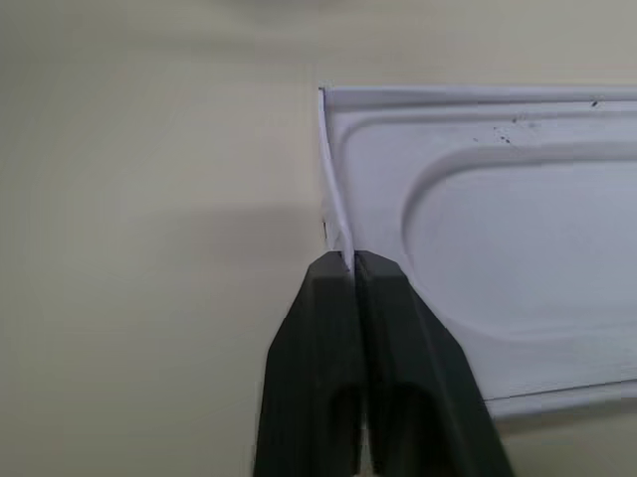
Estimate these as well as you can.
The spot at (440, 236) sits 113 millimeters from the camera.
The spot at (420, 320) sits 67 millimeters from the camera.
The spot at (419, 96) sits 131 millimeters from the camera.
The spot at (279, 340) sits 68 millimeters from the camera.
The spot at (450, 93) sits 133 millimeters from the camera.
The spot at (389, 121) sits 127 millimeters from the camera.
